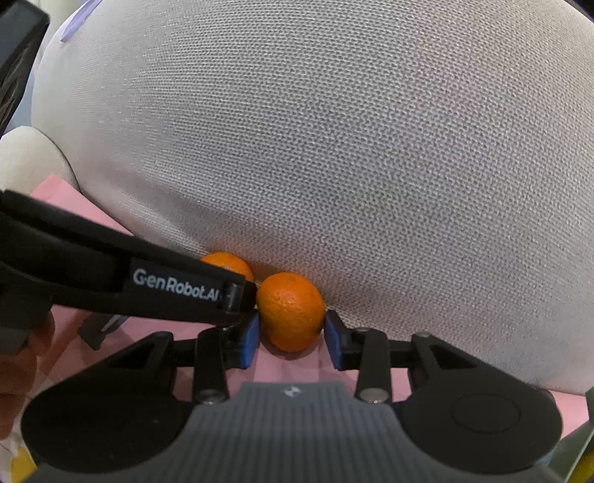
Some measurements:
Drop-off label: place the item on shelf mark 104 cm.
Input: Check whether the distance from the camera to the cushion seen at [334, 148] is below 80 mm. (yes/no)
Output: no
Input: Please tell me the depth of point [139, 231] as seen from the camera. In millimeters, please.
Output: about 190 mm
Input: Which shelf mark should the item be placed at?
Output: 104 cm
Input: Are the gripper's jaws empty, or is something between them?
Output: There is a round orange fruit between the jaws.
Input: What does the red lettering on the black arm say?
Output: The lettering is white, not red; it says GenRobot.AI.
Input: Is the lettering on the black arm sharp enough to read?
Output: Yes, it is clear and readable.
